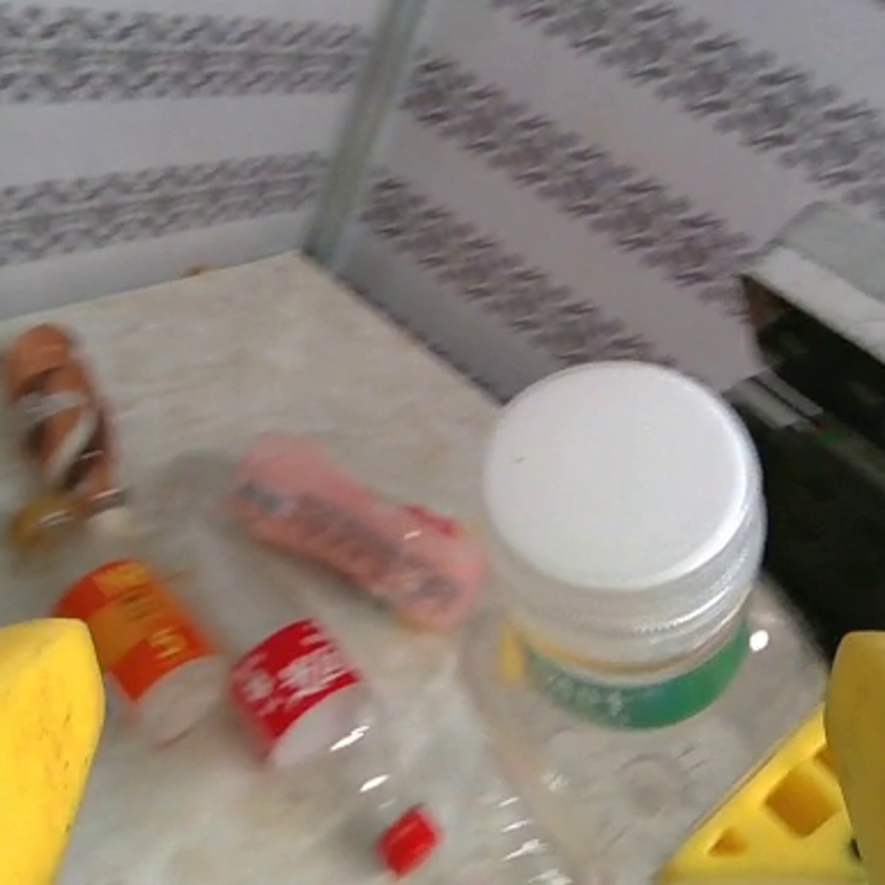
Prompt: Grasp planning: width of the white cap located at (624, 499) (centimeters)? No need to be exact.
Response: 4 cm

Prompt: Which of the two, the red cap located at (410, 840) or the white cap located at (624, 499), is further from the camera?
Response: the red cap

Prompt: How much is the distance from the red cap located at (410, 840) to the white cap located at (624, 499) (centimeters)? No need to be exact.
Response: 38 cm

